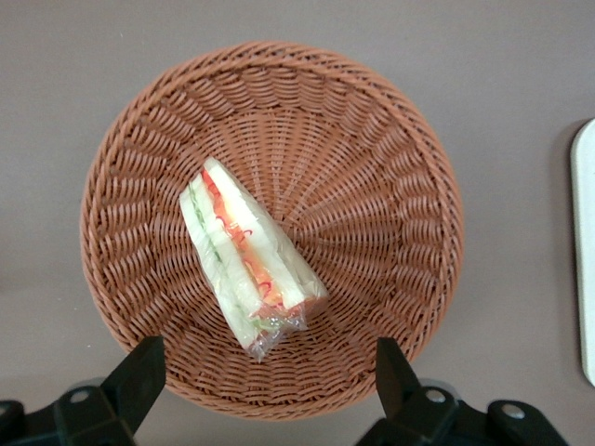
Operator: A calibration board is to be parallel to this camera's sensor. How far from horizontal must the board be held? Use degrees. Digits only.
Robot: 7
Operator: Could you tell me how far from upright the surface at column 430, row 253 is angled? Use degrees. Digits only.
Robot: 24
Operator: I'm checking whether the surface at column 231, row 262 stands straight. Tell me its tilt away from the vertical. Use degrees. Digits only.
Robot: 44
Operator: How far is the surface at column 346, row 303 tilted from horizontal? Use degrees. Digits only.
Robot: 1
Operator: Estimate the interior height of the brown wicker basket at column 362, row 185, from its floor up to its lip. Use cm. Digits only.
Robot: 4.9
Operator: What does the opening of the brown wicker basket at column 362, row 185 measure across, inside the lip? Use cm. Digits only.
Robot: 27.4
